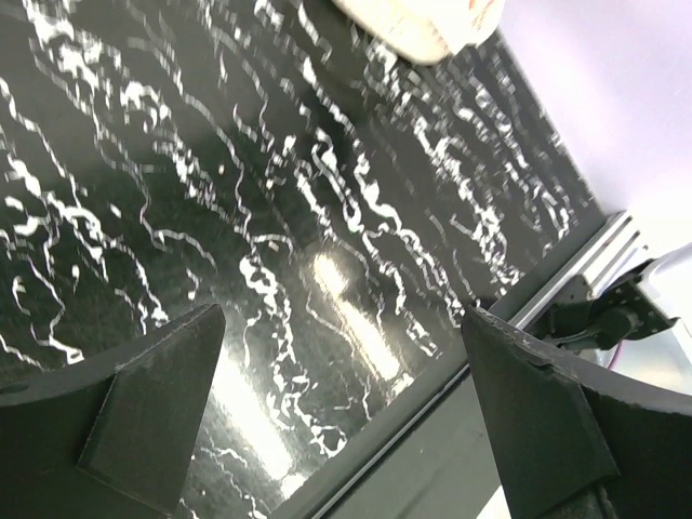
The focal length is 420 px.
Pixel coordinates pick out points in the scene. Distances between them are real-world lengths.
Question: What's the distance between the spot at pixel column 234, row 100 and the spot at pixel column 515, row 257?
Answer: roughly 16.1 in

Question: What's the distance between the spot at pixel column 128, row 411 and the spot at pixel column 561, row 327?
Answer: roughly 22.0 in

Question: What's the distance between the spot at pixel column 463, row 452 and the spot at pixel column 359, row 129?
Answer: roughly 15.2 in

Question: I want to know how far the spot at pixel column 634, row 26 is from the camera.
Answer: roughly 23.9 in

